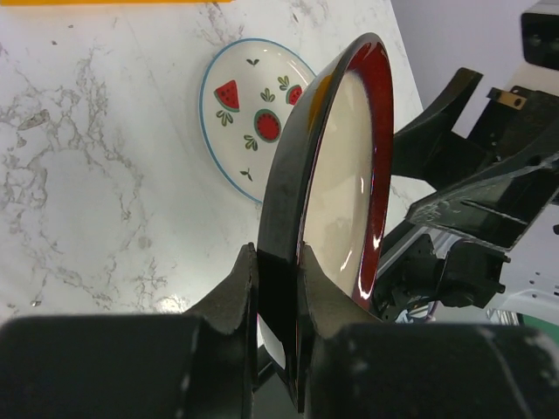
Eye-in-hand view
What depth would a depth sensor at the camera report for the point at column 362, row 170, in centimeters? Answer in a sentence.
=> Along the camera's viewing axis, the point at column 362, row 170 is 25.6 centimeters out.
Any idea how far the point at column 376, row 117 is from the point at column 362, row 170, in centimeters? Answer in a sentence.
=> Measured point to point, the point at column 376, row 117 and the point at column 362, row 170 are 4.0 centimeters apart.
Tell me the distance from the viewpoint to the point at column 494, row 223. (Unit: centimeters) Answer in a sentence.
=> The distance from the camera to the point at column 494, row 223 is 23.8 centimeters.
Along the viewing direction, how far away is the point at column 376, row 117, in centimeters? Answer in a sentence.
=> The image puts the point at column 376, row 117 at a depth of 24.0 centimeters.
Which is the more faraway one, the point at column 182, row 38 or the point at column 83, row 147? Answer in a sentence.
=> Between the point at column 83, row 147 and the point at column 182, row 38, the one that lies farther from the camera is the point at column 182, row 38.
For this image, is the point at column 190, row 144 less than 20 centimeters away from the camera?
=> Nope.
